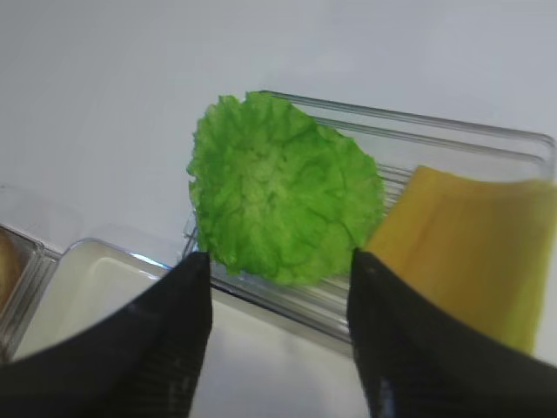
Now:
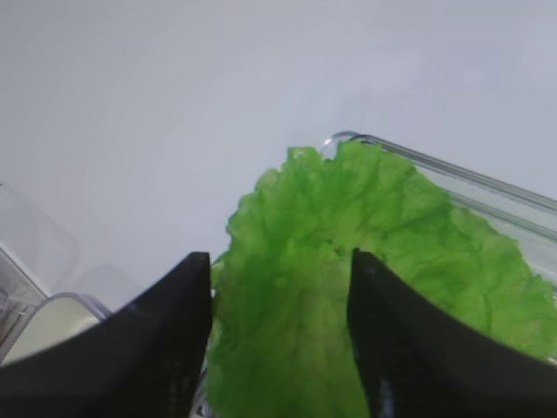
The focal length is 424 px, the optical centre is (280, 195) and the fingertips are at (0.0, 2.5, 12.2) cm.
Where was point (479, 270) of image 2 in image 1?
[337, 157]
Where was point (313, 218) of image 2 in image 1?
[239, 134]
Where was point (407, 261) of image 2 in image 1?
[298, 157]
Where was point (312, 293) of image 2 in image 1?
[246, 178]
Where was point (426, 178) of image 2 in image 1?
[300, 110]
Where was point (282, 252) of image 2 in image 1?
[224, 151]
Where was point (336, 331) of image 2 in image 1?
[263, 199]
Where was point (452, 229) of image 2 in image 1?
[319, 137]
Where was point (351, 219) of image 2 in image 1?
[261, 136]
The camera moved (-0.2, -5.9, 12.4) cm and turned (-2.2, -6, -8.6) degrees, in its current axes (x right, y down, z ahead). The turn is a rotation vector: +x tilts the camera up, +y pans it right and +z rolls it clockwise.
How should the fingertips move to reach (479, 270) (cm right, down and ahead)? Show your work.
Match in image 1: (337, 157)
Lens distortion: small
With the camera's turn undone = (337, 157) rotated by (2.2, 6, 8.6) degrees = (390, 152)
Shift in y = 152 - 270 = -118 px
Pixels from centre = 152 - 195 = -43 px
Depth = (focal length × move down - pixels from centre × move ahead) / shift = (424 × (-5.9) - (-43) × 12.4) / (-118) = (-2501.6 - (-533.2)) / (-118) = -1968.4 / (-118) = 16.7 cm
Right of the camera = (x - centre x) × depth / focal length = (479 - 280) × 16.7 / 424 = 7.8 cm
Down from the camera = (y - centre y) × depth / focal length = (270 - 195) × 16.7 / 424 = 3.0 cm
From the fingertips = (right, down, depth) - fingertips = (7.8, 3.0, 16.7) - (0.0, 2.5, 12.2) = (7.8, 0.5, 4.5) cm
If I closed now, would that point be between the fingertips? no
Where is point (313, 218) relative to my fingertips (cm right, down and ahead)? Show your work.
Match in image 1: (239, 134)
Lens distortion: small
With the camera's turn undone = (239, 134) rotated by (2.2, 6, 8.6) degrees = (294, 115)
Shift in y = 115 - 218 = -103 px
Pixels from centre = 115 - 195 = -80 px
Depth = (focal length × move down - pixels from centre × move ahead) / shift = (424 × (-5.9) - (-80) × 12.4) / (-103) = (-2501.6 - (-992)) / (-103) = -1509.6 / (-103) = 14.7 cm
Right of the camera = (x - centre x) × depth / focal length = (313 - 280) × 14.7 / 424 = 1.1 cm
Down from the camera = (y - centre y) × depth / focal length = (218 - 195) × 14.7 / 424 = 0.8 cm
From the fingertips = (right, down, depth) - fingertips = (1.1, 0.8, 14.7) - (0.0, 2.5, 12.2) = (1.1, -1.7, 2.5) cm
If I closed now, would that point be between the fingertips? no
